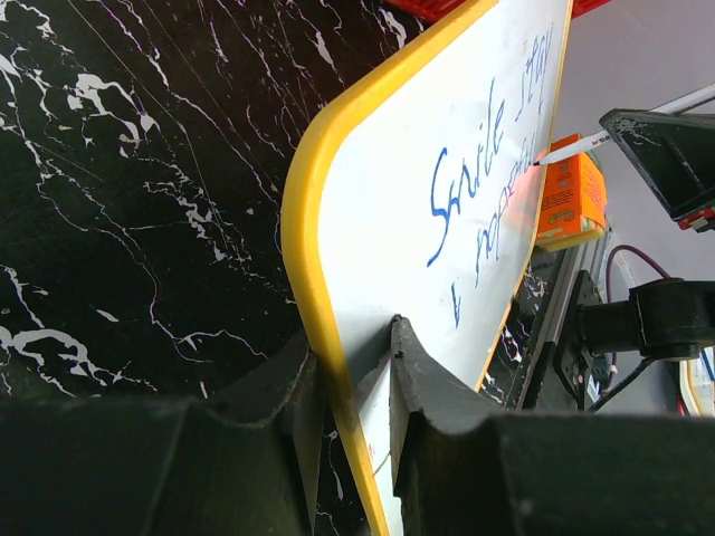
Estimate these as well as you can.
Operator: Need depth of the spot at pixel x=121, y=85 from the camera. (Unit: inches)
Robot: I'd estimate 9.1 inches.
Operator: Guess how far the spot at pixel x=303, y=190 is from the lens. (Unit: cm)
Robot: About 8.5 centimetres from the camera.
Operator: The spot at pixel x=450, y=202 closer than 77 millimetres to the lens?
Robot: Nope.
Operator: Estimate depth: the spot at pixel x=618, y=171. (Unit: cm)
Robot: It's roughly 71.1 centimetres from the lens.
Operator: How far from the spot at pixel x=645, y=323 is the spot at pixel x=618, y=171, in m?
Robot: Somewhere around 0.332 metres.
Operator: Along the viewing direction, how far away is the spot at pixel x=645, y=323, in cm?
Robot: That's 48.8 centimetres.
